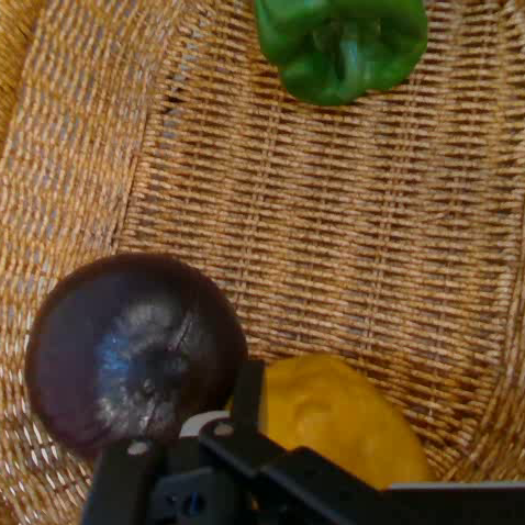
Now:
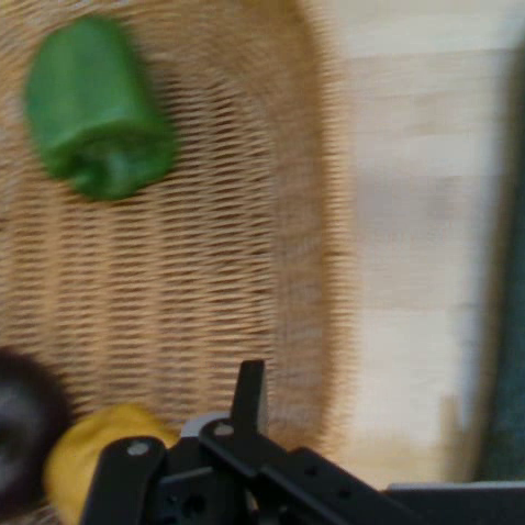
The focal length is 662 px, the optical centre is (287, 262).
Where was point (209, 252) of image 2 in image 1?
[433, 196]
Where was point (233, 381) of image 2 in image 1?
[439, 365]
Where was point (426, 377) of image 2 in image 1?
out of view
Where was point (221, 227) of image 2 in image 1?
[454, 168]
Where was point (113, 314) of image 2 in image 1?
[297, 246]
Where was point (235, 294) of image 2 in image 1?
[459, 257]
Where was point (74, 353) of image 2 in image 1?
[243, 281]
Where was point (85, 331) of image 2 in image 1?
[259, 258]
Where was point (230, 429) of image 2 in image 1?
on the gripper
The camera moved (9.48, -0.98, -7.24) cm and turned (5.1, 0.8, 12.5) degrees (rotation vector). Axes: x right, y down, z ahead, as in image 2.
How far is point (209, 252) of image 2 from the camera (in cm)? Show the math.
Match in image 1: (433, 196)
Lens distortion: small
With the camera's turn undone = (433, 196) rotated by (-5.1, -0.8, -12.5) degrees = (411, 226)
Parallax in x = 411 - 209 = 202 px
Pixels from centre = 411 - 287 = 124 px
Depth = (focal length * move right - pixels from centre * move ahead) / parallax = (662 * 9.48 - 124 * (-7.24)) / 202 = (6275.76 - (-897.76)) / 202 = 7173.52 / 202 = 35.5 cm
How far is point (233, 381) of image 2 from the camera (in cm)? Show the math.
Match in image 1: (439, 365)
Lens distortion: small
With the camera's turn undone = (439, 365) rotated by (-5.1, -0.8, -12.5) degrees = (457, 390)
Parallax in x = 457 - 233 = 224 px
Pixels from centre = 457 - 287 = 170 px
Depth = (focal length * move right - pixels from centre * move ahead) / parallax = (662 * 9.48 - 170 * (-7.24)) / 224 = (6275.76 - (-1230.8)) / 224 = 7506.56 / 224 = 33.5 cm
